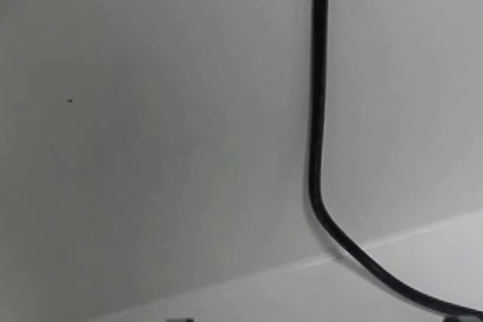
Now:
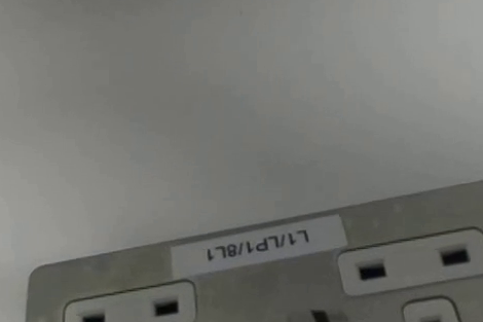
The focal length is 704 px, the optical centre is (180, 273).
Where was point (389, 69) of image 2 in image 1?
out of view
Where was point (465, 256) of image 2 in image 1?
out of view
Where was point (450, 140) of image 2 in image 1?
out of view
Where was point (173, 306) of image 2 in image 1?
out of view
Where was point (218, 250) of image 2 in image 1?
out of view
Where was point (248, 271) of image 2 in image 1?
out of view
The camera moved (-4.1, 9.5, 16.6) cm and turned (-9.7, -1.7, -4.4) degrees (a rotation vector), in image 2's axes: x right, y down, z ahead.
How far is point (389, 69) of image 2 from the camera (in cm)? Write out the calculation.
Same point in image 1: out of view, so can't triangulate
Depth ≈ 23.4 cm
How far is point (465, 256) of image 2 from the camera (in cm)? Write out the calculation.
Same point in image 1: out of view, so can't triangulate
Depth ≈ 18.9 cm
